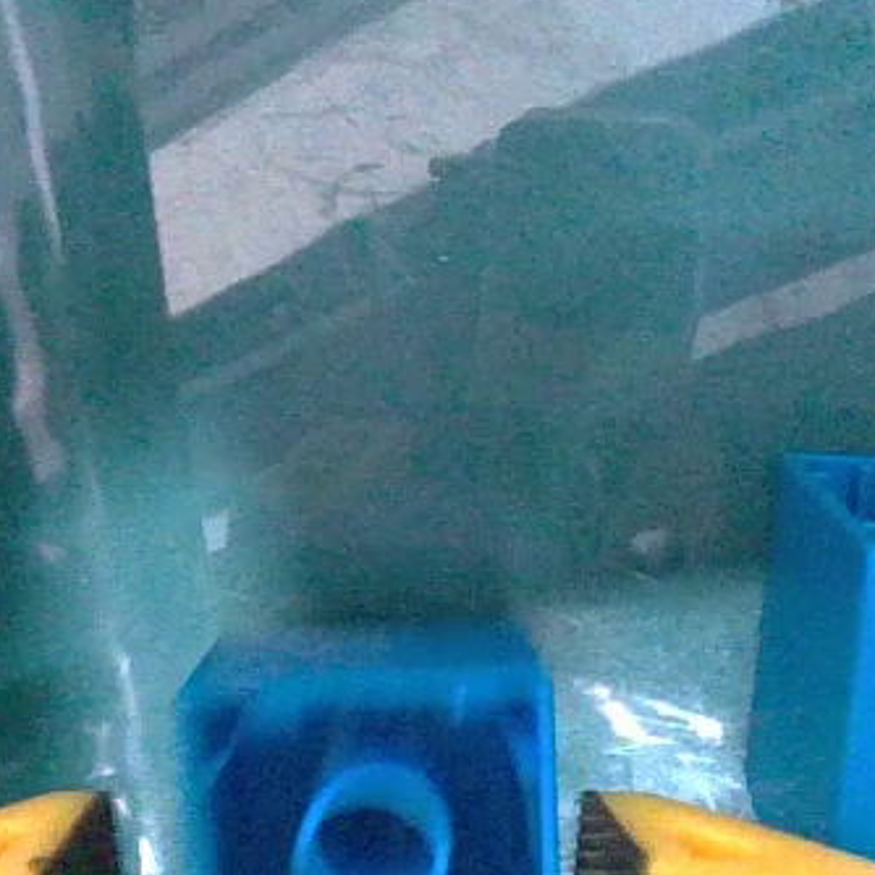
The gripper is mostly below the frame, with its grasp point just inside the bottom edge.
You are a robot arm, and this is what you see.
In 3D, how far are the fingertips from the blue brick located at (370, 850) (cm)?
My estimate: 0.3 cm.

